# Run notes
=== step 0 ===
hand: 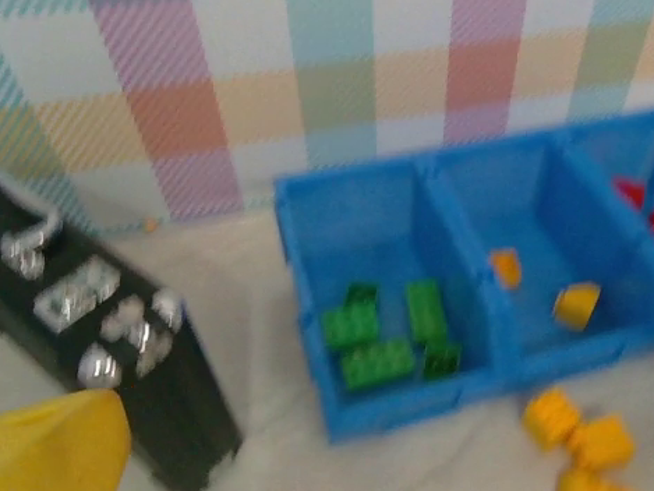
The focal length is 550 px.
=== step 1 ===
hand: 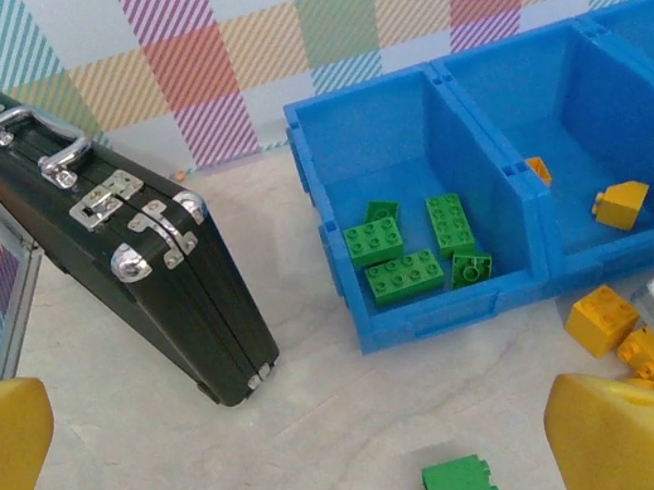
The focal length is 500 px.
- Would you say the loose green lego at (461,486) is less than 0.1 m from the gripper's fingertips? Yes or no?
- No.
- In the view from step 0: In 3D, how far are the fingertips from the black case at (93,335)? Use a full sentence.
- The black case at (93,335) lies roughly 0.259 m from the fingertips.
